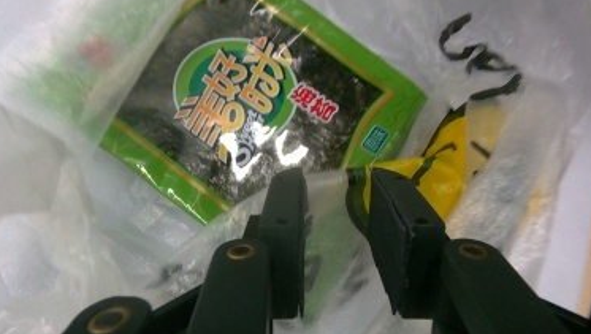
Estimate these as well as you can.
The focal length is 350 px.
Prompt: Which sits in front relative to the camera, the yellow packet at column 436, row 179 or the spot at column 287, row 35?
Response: yellow packet at column 436, row 179

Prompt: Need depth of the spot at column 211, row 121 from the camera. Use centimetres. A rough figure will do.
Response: 14

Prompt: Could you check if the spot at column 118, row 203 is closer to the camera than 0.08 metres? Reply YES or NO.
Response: NO

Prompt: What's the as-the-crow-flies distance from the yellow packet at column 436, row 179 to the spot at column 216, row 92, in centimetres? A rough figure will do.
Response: 9

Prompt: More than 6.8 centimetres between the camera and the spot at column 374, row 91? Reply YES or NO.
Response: YES

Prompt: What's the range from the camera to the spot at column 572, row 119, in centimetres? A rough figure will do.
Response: 19

